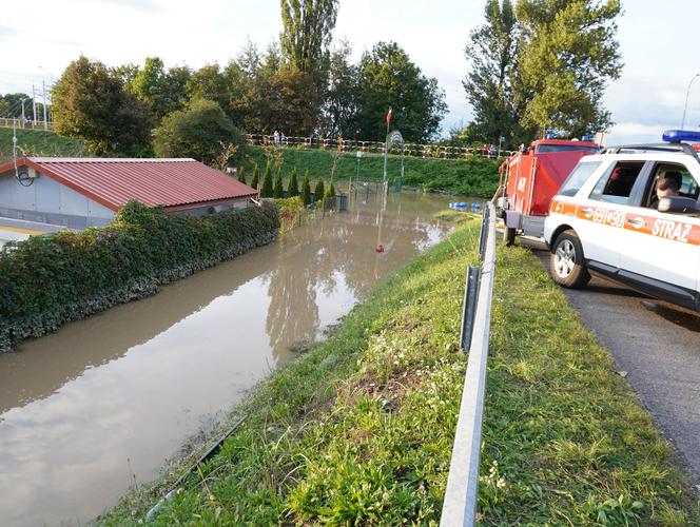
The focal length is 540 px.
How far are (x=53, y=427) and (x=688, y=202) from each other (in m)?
8.14

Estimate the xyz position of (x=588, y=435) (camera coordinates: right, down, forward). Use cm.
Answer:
(167, 121, 377)

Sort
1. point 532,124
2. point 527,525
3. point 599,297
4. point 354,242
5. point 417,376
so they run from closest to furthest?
point 527,525 < point 417,376 < point 599,297 < point 354,242 < point 532,124

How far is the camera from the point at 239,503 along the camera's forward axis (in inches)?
148

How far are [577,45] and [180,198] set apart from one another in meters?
39.0

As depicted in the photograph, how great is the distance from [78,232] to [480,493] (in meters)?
11.2

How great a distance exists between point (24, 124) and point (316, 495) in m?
64.1

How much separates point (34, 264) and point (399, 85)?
52.0 m

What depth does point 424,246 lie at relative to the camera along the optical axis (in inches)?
855

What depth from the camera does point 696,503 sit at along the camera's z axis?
310 cm

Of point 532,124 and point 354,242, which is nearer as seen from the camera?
point 354,242

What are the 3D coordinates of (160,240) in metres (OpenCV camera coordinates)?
(-4.89, -0.59, 13.91)

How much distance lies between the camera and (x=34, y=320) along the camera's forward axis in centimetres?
983

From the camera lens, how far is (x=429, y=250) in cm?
1877

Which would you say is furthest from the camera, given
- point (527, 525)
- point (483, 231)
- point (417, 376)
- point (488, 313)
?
point (483, 231)

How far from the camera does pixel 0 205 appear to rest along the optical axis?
15.1 m

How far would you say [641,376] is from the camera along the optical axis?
494cm

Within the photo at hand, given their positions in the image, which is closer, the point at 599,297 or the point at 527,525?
the point at 527,525

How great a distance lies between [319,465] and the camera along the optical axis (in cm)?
390

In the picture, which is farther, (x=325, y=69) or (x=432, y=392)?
(x=325, y=69)

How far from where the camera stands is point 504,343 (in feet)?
17.9

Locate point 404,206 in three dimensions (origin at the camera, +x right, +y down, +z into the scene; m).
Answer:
(3.47, -3.67, 34.38)

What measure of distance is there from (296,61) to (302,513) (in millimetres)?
55221
